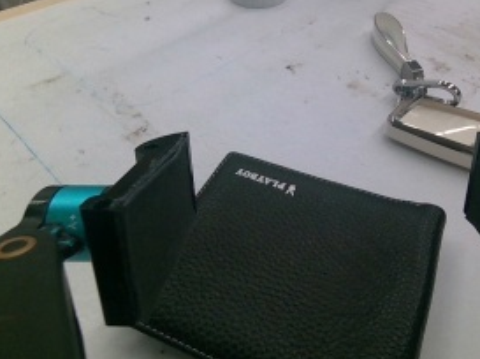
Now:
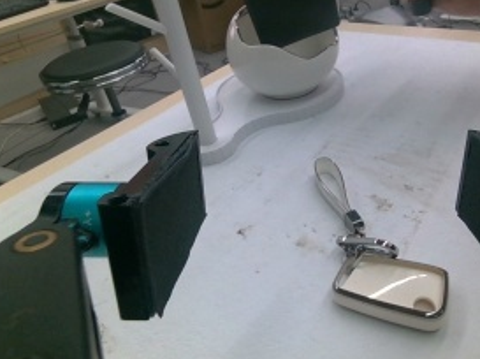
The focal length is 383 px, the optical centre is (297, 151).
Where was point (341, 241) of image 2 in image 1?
[399, 85]
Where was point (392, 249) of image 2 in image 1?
[457, 94]
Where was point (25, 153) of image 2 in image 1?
hidden
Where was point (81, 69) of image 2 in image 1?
out of view
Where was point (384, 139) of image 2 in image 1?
[447, 13]
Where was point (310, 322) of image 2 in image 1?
[358, 149]
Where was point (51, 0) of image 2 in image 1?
out of view
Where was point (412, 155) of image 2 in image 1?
[476, 31]
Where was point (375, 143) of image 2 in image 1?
[437, 15]
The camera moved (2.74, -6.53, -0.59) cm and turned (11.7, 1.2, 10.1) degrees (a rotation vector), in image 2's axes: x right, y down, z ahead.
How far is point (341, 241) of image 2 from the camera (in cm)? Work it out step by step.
In image 1: (399, 85)
Lens distortion: small
Without the rotation = (399, 85) rotated by (-11.7, -1.2, -10.1) degrees = (383, 148)
Disparity in y = 148 - 241 = -93 px
Pixels from centre = 148 - 151 = -3 px
Depth = (focal length · move down - pixels from centre · move ahead) / disparity = (383 · (-6.53) - (-3) · (-0.59)) / (-93) = (-2500.99 - 1.77) / (-93) = -2502.76 / (-93) = 26.9 cm
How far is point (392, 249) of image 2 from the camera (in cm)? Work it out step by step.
In image 1: (457, 94)
Lens distortion: small
Without the rotation = (457, 94) rotated by (-11.7, -1.2, -10.1) degrees = (440, 147)
Disparity in y = 147 - 249 = -102 px
Pixels from centre = 147 - 151 = -4 px
Depth = (focal length · move down - pixels from centre · move ahead) / disparity = (383 · (-6.53) - (-4) · (-0.59)) / (-102) = (-2500.99 - 2.36) / (-102) = -2503.35 / (-102) = 24.5 cm
